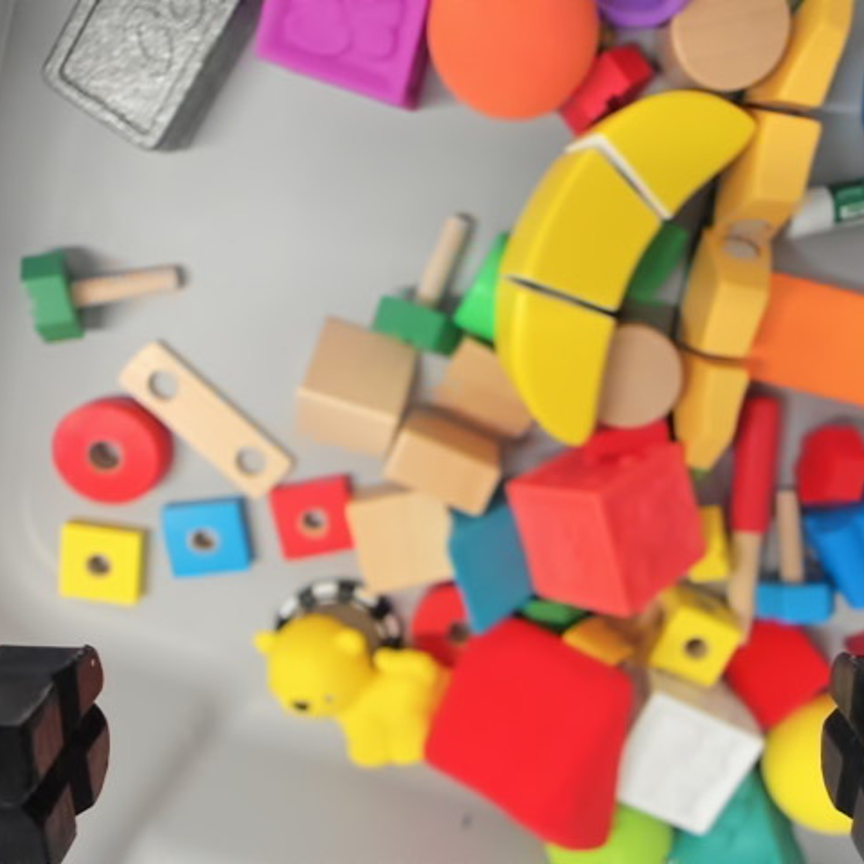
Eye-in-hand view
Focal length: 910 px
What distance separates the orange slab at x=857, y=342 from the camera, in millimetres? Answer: Around 392 millimetres.
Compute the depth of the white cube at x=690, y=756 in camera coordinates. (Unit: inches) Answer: Around 16.1 inches.
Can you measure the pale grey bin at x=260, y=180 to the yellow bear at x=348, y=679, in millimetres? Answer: Around 222 millimetres.
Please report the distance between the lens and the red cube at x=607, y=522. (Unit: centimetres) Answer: Around 35.5 centimetres.
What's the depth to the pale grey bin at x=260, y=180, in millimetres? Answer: Around 389 millimetres.
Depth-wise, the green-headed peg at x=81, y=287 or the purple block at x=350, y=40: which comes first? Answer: The purple block.
